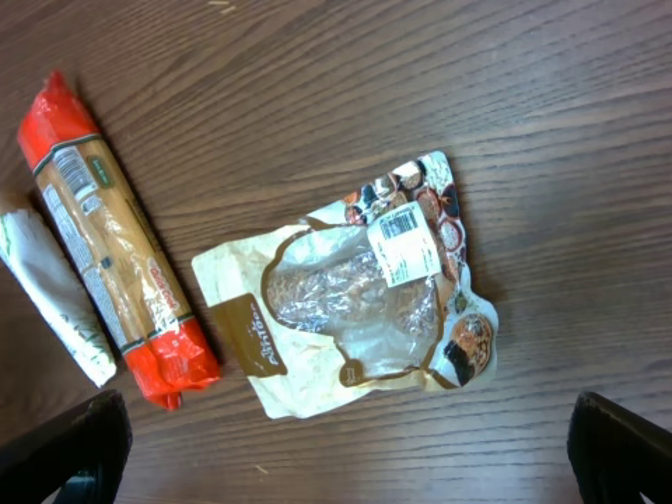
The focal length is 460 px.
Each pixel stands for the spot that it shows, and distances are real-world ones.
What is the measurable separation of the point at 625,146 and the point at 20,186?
551 mm

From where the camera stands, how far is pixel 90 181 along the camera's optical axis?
397 mm

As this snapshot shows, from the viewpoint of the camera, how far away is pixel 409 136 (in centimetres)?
31.3

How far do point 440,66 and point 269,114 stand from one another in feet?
0.438

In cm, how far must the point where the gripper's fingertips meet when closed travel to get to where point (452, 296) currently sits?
20.2

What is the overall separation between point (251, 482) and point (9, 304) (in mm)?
348

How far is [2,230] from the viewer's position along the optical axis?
43.2cm

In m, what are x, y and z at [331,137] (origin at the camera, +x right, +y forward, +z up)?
(-0.003, 0.336, 0.084)

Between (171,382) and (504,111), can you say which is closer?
(504,111)

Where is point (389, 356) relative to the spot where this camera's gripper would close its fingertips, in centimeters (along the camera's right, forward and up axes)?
(3.5, 21.4, -3.7)

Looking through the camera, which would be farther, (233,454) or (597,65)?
(233,454)

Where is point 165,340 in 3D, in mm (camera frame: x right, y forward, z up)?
(-144, 389, -76)

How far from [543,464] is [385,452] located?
0.384 feet

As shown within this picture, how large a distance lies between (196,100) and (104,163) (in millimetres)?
105

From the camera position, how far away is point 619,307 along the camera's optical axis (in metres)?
0.278

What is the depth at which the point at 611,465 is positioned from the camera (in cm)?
7.9

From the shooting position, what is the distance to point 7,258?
430mm

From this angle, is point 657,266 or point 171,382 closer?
point 657,266

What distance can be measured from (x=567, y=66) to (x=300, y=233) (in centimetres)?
20.2

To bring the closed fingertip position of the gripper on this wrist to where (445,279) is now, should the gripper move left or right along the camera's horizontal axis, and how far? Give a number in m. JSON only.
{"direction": "right", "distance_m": 0.068}

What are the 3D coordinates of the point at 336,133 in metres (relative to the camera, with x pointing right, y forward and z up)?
(0.001, 0.334, 0.087)

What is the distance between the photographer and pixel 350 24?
31.6 centimetres

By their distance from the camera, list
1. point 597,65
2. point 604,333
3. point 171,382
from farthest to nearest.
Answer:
point 171,382, point 604,333, point 597,65

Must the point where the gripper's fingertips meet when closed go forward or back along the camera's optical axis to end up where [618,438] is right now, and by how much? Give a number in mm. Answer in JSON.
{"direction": "back", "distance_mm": 18}

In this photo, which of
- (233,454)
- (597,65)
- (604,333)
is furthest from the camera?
(233,454)

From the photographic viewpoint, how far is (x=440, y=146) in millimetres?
306

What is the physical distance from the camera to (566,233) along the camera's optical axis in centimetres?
28.3
